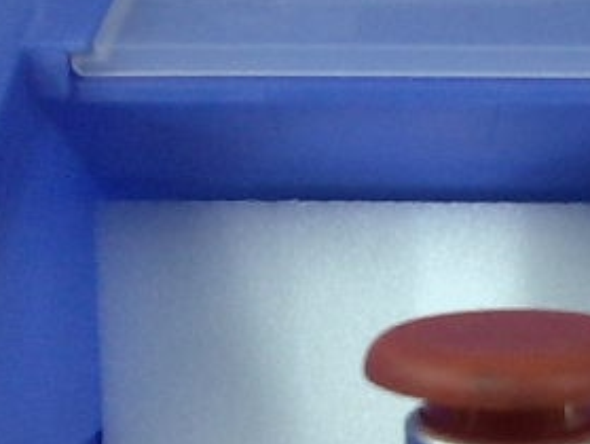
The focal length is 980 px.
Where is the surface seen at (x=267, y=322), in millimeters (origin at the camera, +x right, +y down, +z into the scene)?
(-6, 24, 234)

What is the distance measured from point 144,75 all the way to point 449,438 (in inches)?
3.76

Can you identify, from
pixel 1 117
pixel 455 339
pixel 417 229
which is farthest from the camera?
pixel 417 229

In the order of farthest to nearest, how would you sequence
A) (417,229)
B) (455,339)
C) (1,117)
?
1. (417,229)
2. (1,117)
3. (455,339)

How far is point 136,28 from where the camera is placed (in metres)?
0.196

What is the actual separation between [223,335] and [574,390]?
12.0 cm

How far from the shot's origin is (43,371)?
20.1 centimetres

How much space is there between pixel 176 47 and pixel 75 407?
81 mm

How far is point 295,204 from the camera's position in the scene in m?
0.233

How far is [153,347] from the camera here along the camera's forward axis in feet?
0.774

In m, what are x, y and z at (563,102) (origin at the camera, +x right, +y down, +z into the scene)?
(0.051, -0.023, 0.185)

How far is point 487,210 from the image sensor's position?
22.9 centimetres

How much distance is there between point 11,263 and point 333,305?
0.076 metres

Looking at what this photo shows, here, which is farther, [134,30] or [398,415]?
[398,415]

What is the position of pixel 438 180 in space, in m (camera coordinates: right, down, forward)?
(0.032, -0.009, 0.219)

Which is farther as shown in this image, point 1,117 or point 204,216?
point 204,216

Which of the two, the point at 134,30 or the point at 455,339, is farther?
the point at 134,30

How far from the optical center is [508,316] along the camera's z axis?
152 mm

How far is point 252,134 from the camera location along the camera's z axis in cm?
20.3

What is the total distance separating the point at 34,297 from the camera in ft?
0.644

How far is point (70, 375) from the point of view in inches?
8.52

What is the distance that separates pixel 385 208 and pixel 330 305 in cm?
2.6
